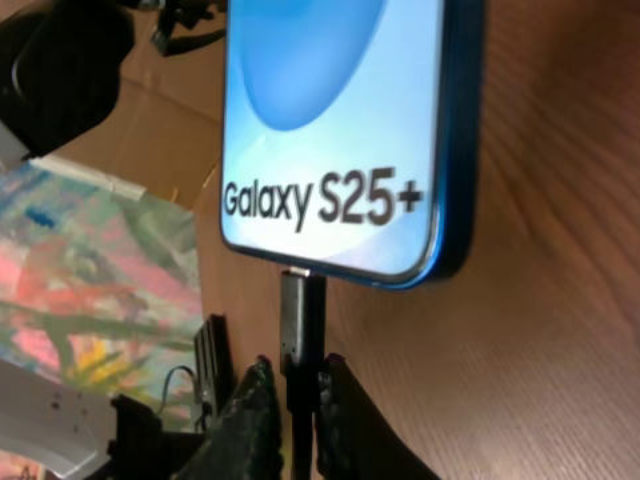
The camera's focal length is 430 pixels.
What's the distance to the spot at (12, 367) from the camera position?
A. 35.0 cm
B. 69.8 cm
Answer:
A. 35.0 cm
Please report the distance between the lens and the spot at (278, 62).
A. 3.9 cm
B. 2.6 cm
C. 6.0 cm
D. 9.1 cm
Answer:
D. 9.1 cm
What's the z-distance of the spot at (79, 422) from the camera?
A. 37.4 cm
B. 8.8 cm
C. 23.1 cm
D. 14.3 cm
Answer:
A. 37.4 cm
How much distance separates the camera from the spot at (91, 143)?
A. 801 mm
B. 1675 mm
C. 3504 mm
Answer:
A. 801 mm
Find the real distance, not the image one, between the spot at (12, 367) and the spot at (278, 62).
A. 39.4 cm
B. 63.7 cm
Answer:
A. 39.4 cm
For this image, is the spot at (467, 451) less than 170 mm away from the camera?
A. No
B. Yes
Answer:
A. No
